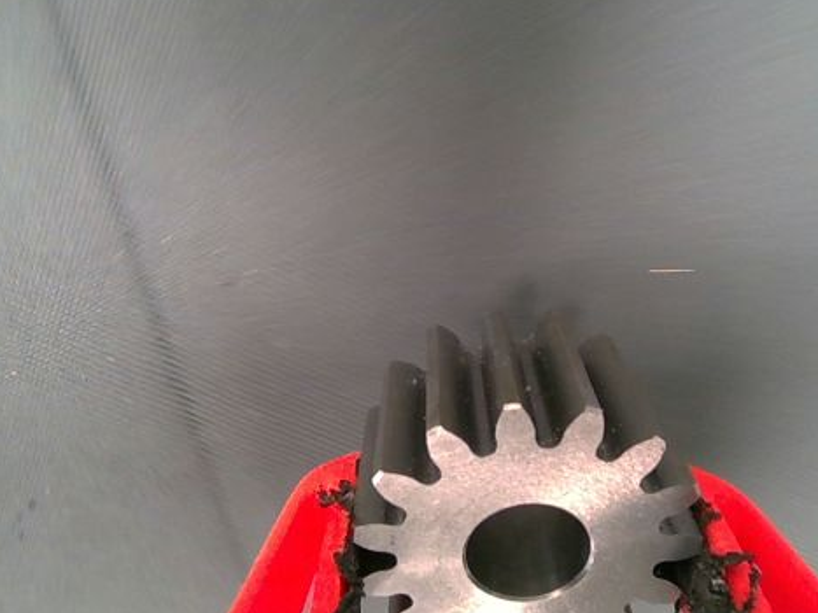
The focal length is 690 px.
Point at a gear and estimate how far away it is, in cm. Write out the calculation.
Pixel: (547, 438)
Edge pixels: (356, 517), (676, 467)
Size in the image = √((676 - 356)² + (517 - 467)²) = 324 px
True size ≈ 3.8 cm
Depth = focal length · true size / size in the image = 690 · 3.8 / 324 = 8.1 cm
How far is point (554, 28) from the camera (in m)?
0.099
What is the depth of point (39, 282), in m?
0.109
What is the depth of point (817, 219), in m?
0.115
